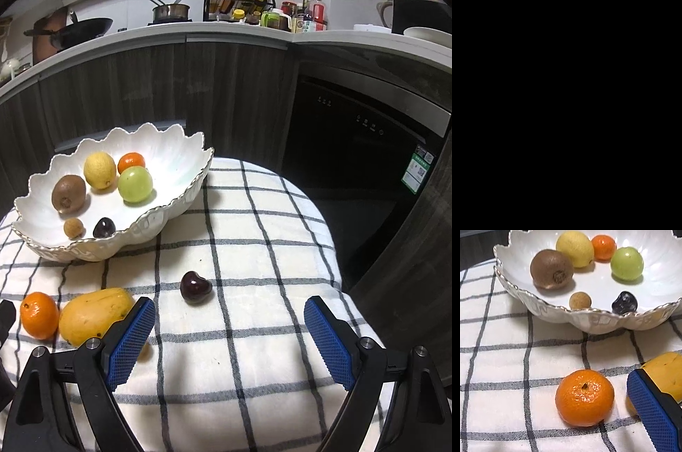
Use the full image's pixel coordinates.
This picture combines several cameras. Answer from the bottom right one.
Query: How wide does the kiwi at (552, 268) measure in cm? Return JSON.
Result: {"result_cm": 5.7}
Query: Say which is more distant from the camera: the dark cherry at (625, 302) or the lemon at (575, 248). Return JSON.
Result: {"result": "lemon"}
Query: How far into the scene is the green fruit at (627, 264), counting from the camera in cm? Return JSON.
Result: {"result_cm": 26.9}
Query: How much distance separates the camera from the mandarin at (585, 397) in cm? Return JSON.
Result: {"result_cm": 14.8}
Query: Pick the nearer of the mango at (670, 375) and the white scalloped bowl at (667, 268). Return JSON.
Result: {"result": "mango"}
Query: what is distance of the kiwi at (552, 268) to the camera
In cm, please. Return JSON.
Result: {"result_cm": 26.4}
